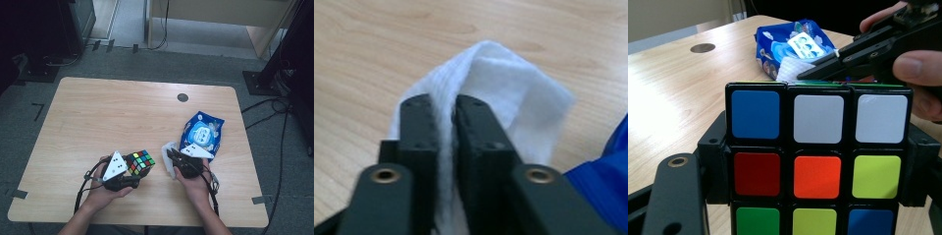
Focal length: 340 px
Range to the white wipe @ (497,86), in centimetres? Roughly 12.5 cm.
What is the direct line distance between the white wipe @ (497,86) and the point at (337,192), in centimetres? Best guess: 9.6 cm.
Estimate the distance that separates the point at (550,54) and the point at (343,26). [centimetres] Roughly 15.7 cm.
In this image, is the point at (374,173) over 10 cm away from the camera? no
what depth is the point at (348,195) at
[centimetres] 15.9 cm or so.
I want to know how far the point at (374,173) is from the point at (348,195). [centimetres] The distance is about 10.3 cm.
